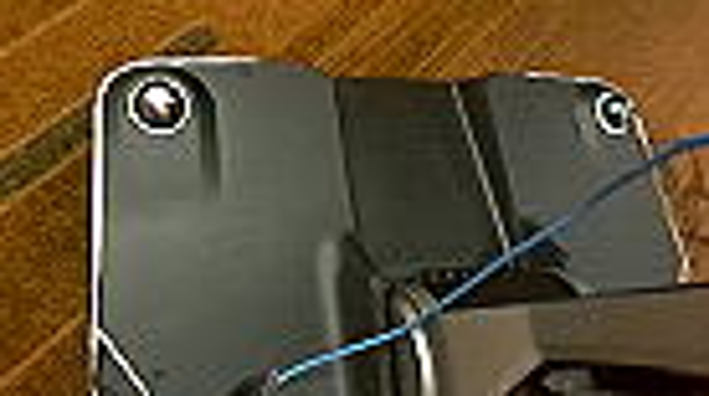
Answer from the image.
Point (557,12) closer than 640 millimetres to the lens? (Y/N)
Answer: N.
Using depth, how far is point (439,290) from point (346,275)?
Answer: 83 millimetres.
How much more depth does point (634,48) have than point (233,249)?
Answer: 673 millimetres.
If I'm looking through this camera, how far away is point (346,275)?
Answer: 425 millimetres.
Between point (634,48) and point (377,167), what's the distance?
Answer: 901 millimetres.
